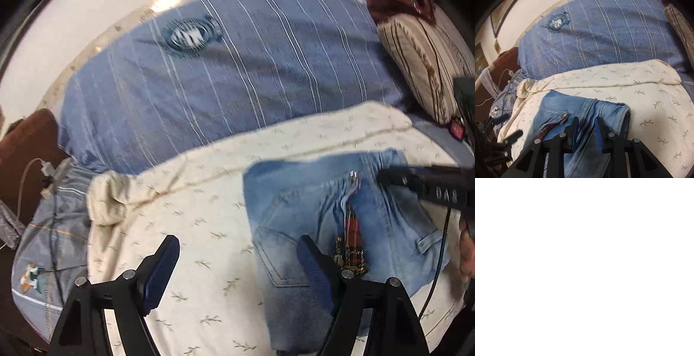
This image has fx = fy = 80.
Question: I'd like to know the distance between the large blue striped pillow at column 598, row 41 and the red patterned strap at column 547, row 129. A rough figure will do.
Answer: 343 mm.

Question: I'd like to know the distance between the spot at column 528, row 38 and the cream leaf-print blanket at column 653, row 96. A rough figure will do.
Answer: 760 mm.

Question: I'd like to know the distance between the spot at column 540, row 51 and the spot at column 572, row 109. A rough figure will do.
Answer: 467 mm.

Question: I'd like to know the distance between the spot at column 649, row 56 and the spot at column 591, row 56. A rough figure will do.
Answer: 245 mm.

